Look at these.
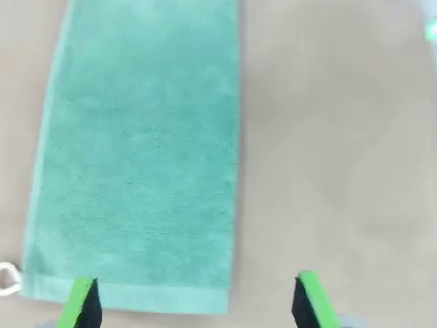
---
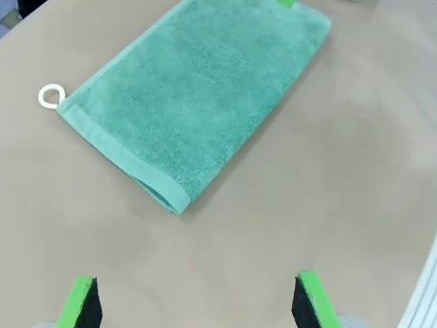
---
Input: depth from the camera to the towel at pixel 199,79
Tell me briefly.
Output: 0.389 meters.
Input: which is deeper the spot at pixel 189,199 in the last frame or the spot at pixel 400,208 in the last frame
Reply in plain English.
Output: The spot at pixel 400,208 in the last frame, I'd say.
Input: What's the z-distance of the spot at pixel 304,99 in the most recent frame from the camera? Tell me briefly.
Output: 0.420 meters or so.
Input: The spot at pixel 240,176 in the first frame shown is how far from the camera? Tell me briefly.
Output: Looks like 0.303 meters.
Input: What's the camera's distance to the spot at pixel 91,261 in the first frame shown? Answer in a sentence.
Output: Its depth is about 0.258 meters.
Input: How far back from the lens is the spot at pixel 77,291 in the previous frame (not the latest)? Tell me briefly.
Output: Approximately 0.118 meters.
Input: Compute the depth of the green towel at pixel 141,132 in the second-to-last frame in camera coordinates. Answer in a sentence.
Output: I'd say 0.295 meters.
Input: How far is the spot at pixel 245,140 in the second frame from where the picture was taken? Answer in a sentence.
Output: Its depth is about 0.368 meters.
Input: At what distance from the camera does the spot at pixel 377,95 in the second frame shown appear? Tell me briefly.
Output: 0.459 meters, roughly.
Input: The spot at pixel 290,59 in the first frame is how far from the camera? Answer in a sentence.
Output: That's 0.345 meters.
